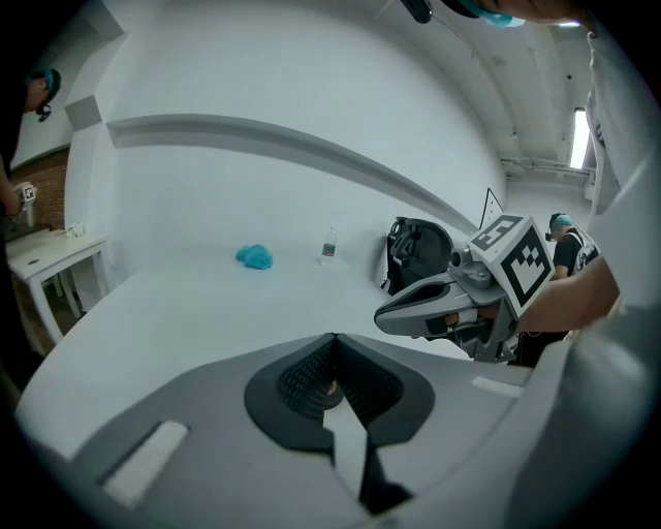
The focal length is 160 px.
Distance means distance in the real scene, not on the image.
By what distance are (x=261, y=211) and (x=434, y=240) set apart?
0.99 meters

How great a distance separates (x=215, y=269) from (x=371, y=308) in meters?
0.63

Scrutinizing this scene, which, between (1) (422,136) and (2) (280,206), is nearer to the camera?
(2) (280,206)

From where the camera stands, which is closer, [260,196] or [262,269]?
[262,269]

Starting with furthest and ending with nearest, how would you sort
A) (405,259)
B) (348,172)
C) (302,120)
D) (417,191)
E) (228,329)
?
1. (417,191)
2. (348,172)
3. (302,120)
4. (405,259)
5. (228,329)

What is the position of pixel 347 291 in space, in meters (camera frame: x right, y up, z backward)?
(0.061, -0.123, -0.641)

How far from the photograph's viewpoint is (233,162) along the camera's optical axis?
0.79m

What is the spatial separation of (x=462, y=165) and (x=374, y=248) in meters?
1.66

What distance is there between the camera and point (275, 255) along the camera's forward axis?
0.88 m

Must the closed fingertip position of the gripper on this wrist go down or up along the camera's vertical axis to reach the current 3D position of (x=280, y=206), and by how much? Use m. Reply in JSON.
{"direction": "up", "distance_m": 0.436}

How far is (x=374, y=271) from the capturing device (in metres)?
1.51

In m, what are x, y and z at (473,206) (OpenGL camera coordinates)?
(2.090, 0.841, -1.779)

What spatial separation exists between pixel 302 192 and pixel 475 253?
107.5 cm

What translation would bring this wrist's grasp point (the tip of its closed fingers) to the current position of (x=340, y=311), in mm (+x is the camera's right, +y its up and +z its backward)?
(16, -103, -375)

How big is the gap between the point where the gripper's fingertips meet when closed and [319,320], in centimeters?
33.1

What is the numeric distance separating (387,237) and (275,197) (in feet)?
3.24

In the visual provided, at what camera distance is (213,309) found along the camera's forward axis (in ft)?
1.12

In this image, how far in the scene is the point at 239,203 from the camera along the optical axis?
34.72 inches

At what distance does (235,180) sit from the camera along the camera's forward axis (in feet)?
2.73

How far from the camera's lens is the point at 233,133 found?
2.399 ft

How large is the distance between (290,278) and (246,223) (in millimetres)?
589

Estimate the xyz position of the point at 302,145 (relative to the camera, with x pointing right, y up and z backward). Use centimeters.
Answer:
(-21.2, 80.9, -91.5)

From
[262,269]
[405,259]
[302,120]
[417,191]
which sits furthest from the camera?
[417,191]

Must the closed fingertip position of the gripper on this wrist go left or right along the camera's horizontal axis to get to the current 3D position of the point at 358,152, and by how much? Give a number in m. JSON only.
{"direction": "right", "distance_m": 0.173}

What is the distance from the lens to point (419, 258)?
595mm

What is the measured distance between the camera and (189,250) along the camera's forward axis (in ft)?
2.08

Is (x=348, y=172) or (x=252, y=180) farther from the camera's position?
(x=348, y=172)
